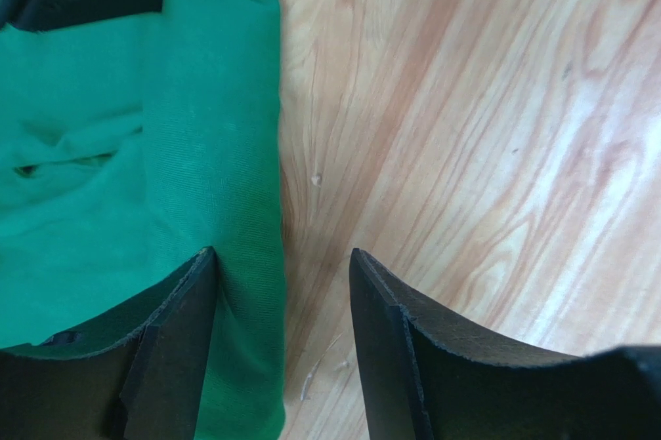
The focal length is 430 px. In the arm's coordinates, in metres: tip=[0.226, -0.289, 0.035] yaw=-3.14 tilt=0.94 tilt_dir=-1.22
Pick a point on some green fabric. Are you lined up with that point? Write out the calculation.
Green fabric: pixel (88, 130)
Spot straight below the gripper: (309, 254)
Error right in the picture: about -0.105 m
Error up in the picture: about 0.053 m
Picture right, in the arm's axes = (cos(yaw), sin(yaw)) = (cos(-3.14), sin(-3.14)) = (-1.000, -0.002)
Picture up, in the arm's axes = (-sin(yaw), cos(yaw)) = (0.002, -1.000)
Move = error right * picture right + error up * picture up = -0.105 * (-1.000, -0.002) + 0.053 * (0.002, -1.000) = (0.105, -0.053) m
Target = tip + move = (0.226, -0.289) + (0.105, -0.053) = (0.331, -0.342) m
Length of the move = sqrt(0.105^2 + (-0.053)^2) = 0.118 m
Lined up (within 0.02 m)? 0.118 >= 0.02, so no
